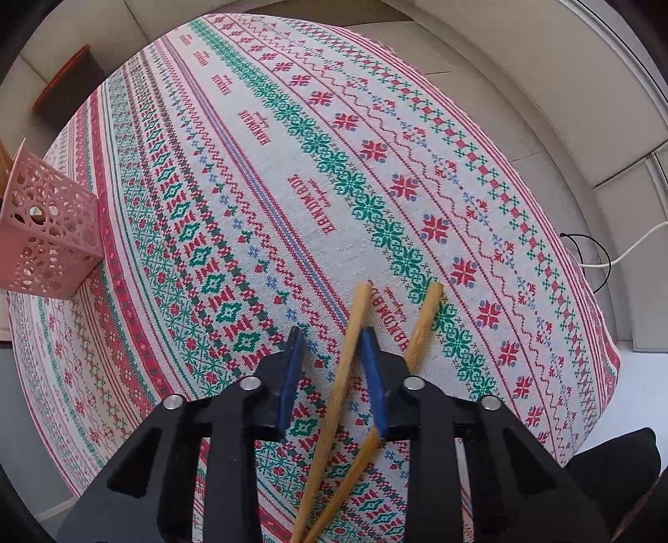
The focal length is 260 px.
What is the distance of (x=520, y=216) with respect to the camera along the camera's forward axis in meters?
0.131

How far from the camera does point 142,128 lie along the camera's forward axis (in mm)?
152

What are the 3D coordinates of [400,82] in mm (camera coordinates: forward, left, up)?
(149, -50, 142)

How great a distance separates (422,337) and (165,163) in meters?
0.200

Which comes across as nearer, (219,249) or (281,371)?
(281,371)

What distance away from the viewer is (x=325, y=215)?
134 millimetres

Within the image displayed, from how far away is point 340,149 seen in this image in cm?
14.0

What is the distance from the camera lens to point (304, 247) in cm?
13.2

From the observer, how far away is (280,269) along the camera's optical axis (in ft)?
0.428

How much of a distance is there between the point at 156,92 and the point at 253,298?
228 mm

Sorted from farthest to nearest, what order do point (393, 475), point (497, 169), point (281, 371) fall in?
point (497, 169) → point (393, 475) → point (281, 371)

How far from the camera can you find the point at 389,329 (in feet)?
0.412

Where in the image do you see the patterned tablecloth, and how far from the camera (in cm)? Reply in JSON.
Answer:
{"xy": [251, 167], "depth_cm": 14.0}

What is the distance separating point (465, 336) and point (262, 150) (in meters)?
0.160

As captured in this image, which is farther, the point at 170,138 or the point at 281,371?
the point at 170,138

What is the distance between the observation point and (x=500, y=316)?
12.4 cm

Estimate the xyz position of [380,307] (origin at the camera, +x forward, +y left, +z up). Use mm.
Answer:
(127, -23, -17)

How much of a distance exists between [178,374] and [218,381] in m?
0.027
